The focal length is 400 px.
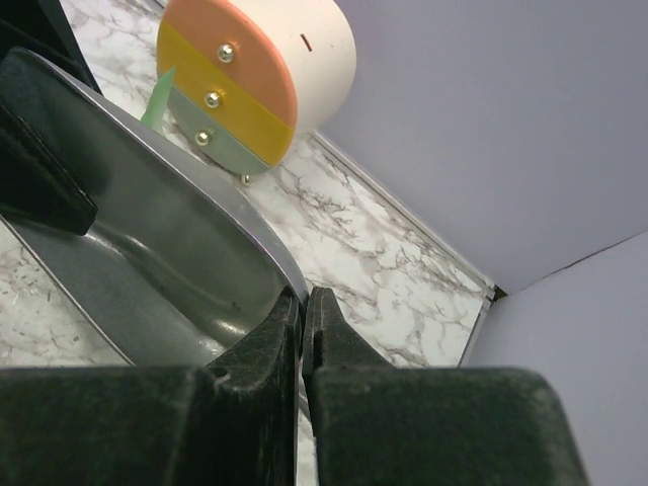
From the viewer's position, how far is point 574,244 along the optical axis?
2.136 ft

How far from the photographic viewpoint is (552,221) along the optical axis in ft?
2.122

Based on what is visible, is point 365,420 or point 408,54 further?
point 408,54

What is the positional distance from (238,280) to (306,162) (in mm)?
587

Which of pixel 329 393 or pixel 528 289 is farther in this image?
pixel 528 289

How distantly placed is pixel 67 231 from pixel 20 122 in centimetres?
4.3

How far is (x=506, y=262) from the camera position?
0.745m

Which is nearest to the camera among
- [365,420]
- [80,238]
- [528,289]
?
[365,420]

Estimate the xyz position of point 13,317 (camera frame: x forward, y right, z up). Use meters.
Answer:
(0.445, -0.353, -0.082)

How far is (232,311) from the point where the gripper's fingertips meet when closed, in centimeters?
4.0

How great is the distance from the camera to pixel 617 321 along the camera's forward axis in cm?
50.8

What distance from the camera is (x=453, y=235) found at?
0.769 metres

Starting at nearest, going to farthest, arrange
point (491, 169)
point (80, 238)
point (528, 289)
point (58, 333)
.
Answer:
point (80, 238) < point (58, 333) < point (491, 169) < point (528, 289)

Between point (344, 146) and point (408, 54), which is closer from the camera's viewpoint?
point (408, 54)

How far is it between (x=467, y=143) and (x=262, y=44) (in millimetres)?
361

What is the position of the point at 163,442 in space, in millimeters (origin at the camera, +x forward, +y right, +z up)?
(30, -12, -15)

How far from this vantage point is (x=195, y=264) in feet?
0.547

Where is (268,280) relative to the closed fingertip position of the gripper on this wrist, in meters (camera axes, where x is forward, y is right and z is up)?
(0.011, -0.016, 0.004)

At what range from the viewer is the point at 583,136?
0.545 m

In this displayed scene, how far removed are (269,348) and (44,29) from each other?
0.138 m

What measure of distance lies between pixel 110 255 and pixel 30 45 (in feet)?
0.259

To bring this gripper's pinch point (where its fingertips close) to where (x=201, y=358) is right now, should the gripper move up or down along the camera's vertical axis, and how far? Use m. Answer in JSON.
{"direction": "down", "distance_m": 0.029}

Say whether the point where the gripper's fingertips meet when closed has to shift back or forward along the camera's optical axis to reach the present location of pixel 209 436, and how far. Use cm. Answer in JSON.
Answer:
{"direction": "back", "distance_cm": 11.4}

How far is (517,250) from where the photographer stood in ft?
2.349

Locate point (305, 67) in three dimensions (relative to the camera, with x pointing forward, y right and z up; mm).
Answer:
(484, -25, 216)

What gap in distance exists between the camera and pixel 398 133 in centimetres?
69.5

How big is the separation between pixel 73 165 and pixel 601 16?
1.880 feet
